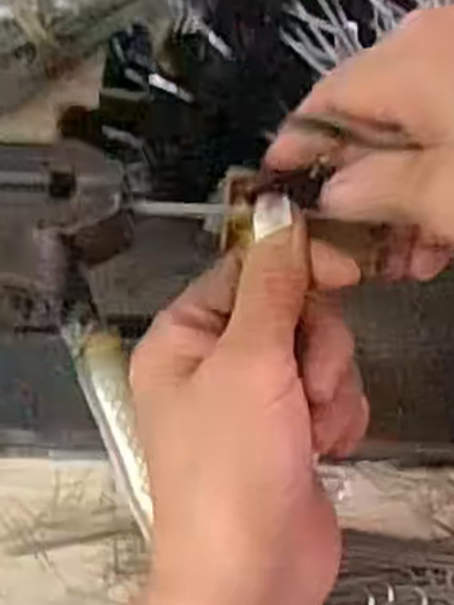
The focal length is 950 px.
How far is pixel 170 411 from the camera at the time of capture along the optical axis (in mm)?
279

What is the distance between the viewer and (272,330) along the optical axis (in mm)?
278

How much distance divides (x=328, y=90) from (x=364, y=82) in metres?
0.02

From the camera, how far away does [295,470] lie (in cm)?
27.1

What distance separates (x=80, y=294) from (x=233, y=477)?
0.09 meters

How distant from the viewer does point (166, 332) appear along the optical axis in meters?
0.30

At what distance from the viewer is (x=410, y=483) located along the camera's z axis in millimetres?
429

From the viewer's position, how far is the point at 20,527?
1.434 ft

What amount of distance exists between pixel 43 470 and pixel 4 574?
0.165 ft

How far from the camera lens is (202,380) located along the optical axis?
10.83 inches

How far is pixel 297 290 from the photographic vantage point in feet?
0.95

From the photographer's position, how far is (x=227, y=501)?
261mm

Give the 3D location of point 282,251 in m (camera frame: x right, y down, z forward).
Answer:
(0.017, -0.015, 0.296)

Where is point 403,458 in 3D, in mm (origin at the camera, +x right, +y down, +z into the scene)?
(82, 72, 433)

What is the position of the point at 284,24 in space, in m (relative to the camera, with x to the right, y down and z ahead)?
(0.026, -0.118, 0.434)

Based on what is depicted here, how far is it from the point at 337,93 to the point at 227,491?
11.8 cm
